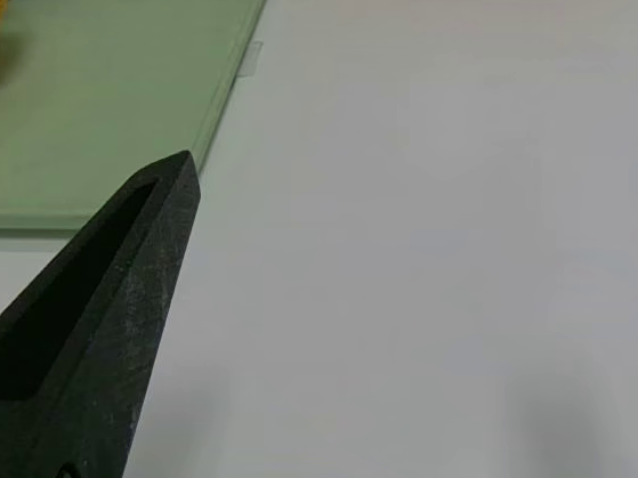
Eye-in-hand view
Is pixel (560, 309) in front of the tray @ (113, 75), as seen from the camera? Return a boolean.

True

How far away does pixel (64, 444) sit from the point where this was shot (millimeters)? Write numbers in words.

Seventy-seven millimetres.

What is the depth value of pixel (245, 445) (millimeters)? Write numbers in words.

Two hundred five millimetres.

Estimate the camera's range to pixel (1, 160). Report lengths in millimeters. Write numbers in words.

Three hundred six millimetres.

